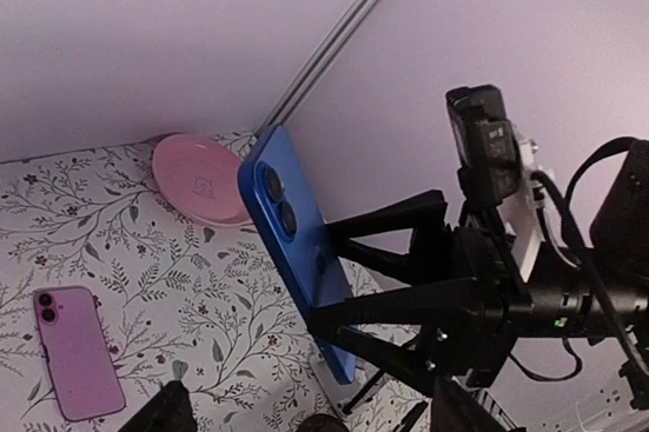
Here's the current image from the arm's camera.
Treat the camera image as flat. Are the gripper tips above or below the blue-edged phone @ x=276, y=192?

below

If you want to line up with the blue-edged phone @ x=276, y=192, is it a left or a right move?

left

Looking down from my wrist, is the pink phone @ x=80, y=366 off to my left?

yes

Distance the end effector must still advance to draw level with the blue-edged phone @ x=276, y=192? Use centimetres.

approx. 9.9 centimetres

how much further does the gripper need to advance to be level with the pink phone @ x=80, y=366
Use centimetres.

approx. 17.1 centimetres

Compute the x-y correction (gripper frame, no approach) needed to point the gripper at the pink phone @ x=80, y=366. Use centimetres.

left 23.6 centimetres / down 21.4 centimetres

